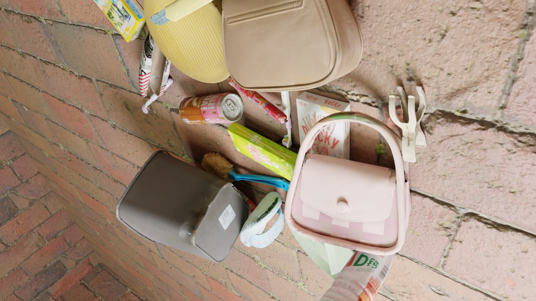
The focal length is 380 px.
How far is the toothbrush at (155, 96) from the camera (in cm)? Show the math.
Edge pixels: (171, 77), (143, 112)
True size parallel to the image plane ~ 10.6 cm
Apparent size = sqrt((171 - 143)**2 + (112 - 77)**2) = 45 px
Depth = focal length * true size / apparent size = 380 * 10.6 / 45 = 89.5 cm
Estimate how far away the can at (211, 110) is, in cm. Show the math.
Edge pixels: (178, 108), (243, 108)
True size parallel to the image plane ~ 13.0 cm
Apparent size = 243 - 178 = 65 px
Depth = focal length * true size / apparent size = 380 * 13.0 / 65 = 76.0 cm
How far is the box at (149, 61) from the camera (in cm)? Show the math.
Edge pixels: (149, 32), (141, 94)
True size parallel to the image plane ~ 13.3 cm
Apparent size = sqrt((149 - 141)**2 + (94 - 32)**2) = 63 px
Depth = focal length * true size / apparent size = 380 * 13.3 / 63 = 80.2 cm
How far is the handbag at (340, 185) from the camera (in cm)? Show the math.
Edge pixels: (347, 111), (347, 248)
True size parallel to the image plane ~ 21.2 cm
Apparent size = 248 - 111 = 137 px
Depth = focal length * true size / apparent size = 380 * 21.2 / 137 = 58.8 cm
